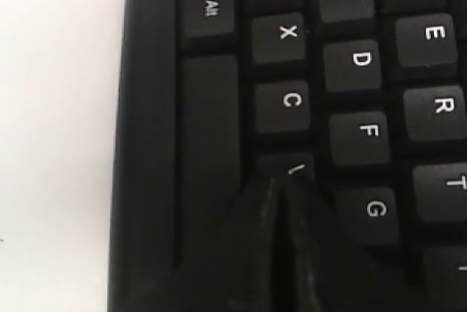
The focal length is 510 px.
Prompt: From the wrist cam's point of view, where is the keyboard at [384, 34] relative to the gripper's aim, horizontally and vertically?
a) 1.1 in left, 1.6 in down
b) 1.1 in right, 1.6 in down
c) 1.1 in left, 1.6 in up
d) 1.1 in right, 1.6 in up
Response: d) 1.1 in right, 1.6 in up

Prompt: Teleop check — nudging the hand 1.9 in forward, would it still be short of the keyboard at [384, 34]?
a) Yes
b) No
Response: b) No

